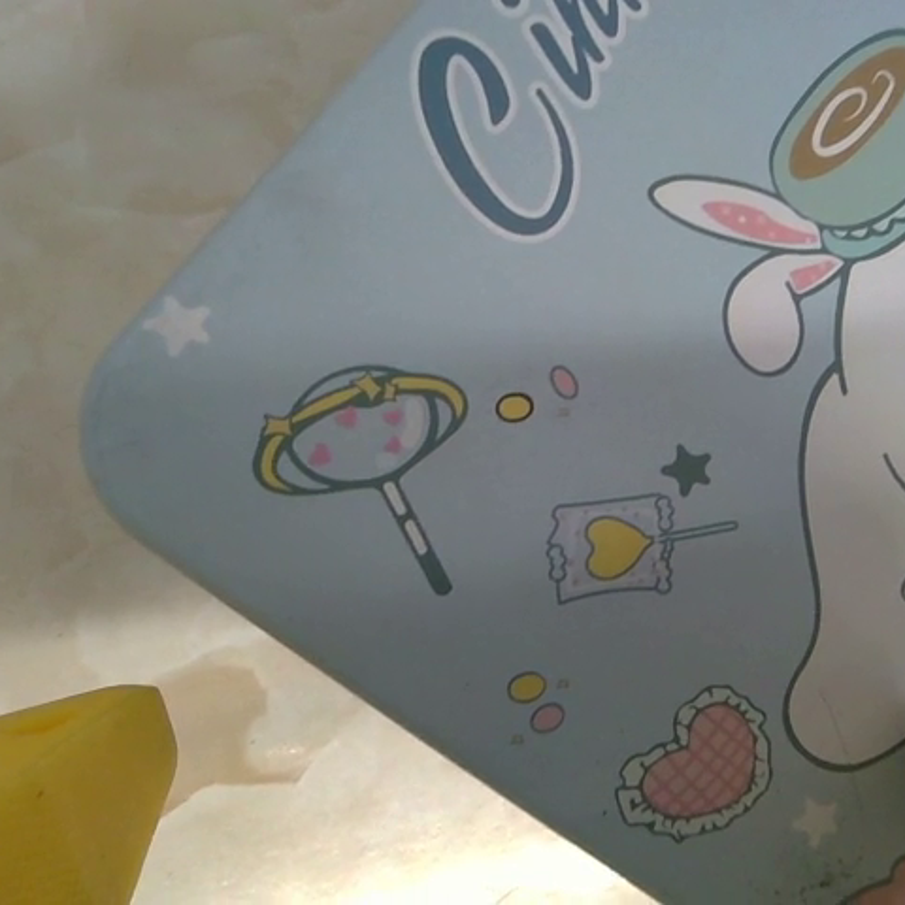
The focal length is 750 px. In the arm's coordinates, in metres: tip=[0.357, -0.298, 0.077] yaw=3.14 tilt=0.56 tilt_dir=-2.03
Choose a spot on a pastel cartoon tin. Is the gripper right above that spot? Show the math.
Pastel cartoon tin: at (511, 285)
Going straight down, the gripper lands at: (542, 729)
Error right in the picture ≈ -0.006 m
Error up in the picture ≈ 0.053 m
Picture right, in the arm's axes = (cos(yaw), sin(yaw)) = (cos(3.14), sin(3.14)) = (-1.000, 0.002)
Picture up, in the arm's axes = (-sin(yaw), cos(yaw)) = (-0.002, -1.000)
Move = error right · picture right + error up · picture up = -0.006 · (-1.000, 0.002) + 0.053 · (-0.002, -1.000) = (0.006, -0.053) m
Target = tip + move = (0.357, -0.298) + (0.006, -0.053) = (0.363, -0.351) m
Distance to move = √(0.006² + (-0.053)²) = 0.053 m
Lined up (within 0.02 m)? 0.053 ≥ 0.02, so no
